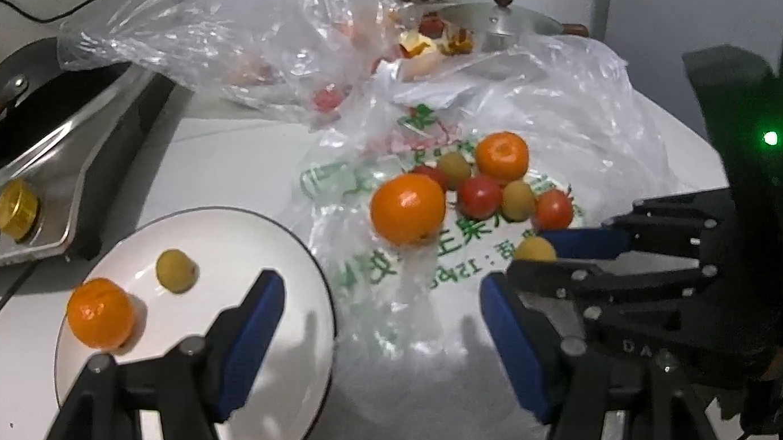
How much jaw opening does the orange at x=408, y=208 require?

Roughly 4.3 centimeters.

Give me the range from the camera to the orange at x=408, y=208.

18.9 centimeters, roughly.

